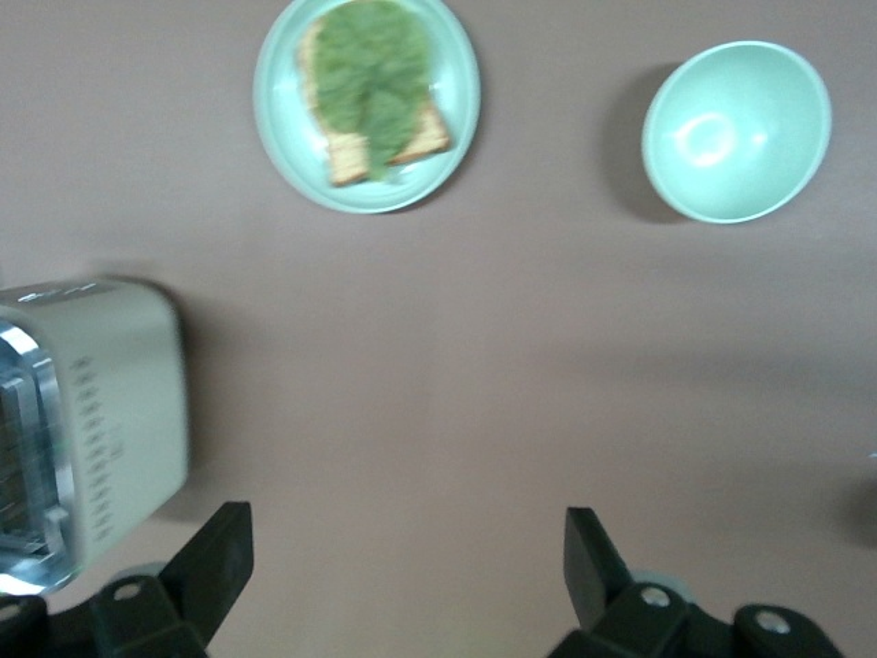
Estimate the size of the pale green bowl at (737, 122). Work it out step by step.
True size ≈ 13.5 cm
Opposite edges: (699, 55), (775, 209)
Size in pixels = √((775 - 699)² + (209 - 55)²) = 172 px
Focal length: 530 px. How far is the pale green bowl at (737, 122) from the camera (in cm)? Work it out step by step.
Depth = focal length · true size / size in pixels = 530 · 13.5 / 172 = 41.6 cm
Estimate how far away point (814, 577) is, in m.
0.549
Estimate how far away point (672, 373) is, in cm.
51.8
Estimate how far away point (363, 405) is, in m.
0.566
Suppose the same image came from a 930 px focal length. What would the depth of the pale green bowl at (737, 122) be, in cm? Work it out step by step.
Depth = focal length · true size / size in pixels = 930 · 13.5 / 172 = 73.0 cm
